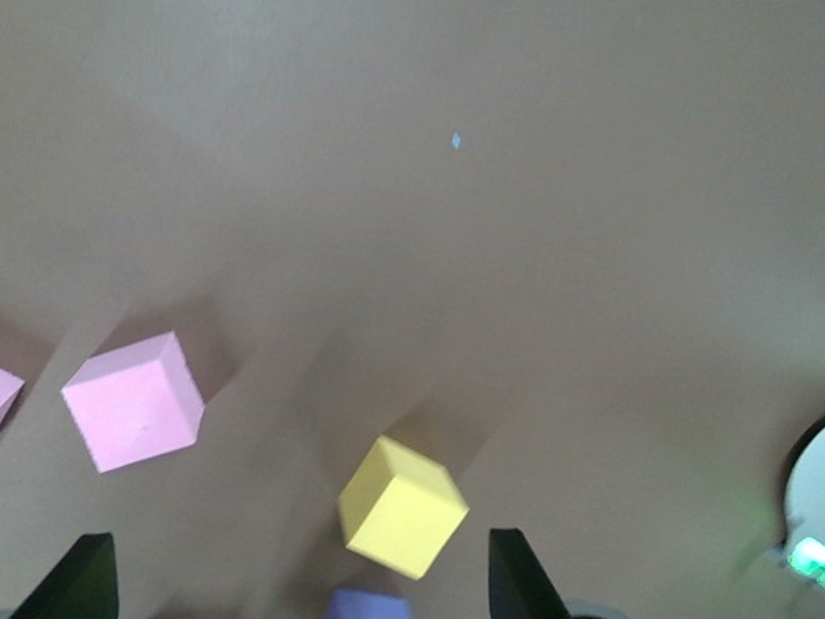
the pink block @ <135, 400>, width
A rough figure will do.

0.08 m

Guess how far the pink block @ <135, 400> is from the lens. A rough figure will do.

0.39 m

